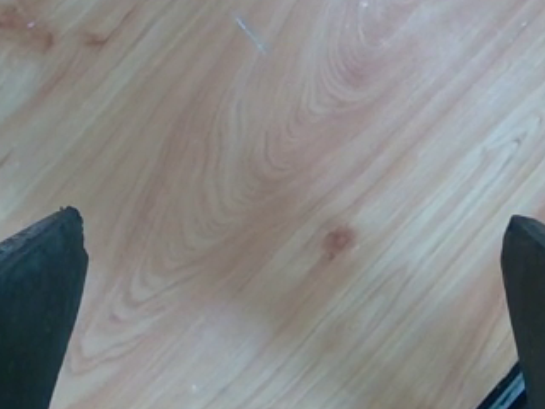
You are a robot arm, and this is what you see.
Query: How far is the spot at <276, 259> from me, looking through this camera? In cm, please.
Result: 34.6
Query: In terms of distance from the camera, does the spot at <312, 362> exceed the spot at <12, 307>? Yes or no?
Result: Yes
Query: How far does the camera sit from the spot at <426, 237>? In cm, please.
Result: 35.6
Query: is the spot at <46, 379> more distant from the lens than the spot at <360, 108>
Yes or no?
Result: No
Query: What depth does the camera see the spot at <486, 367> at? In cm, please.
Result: 37.5
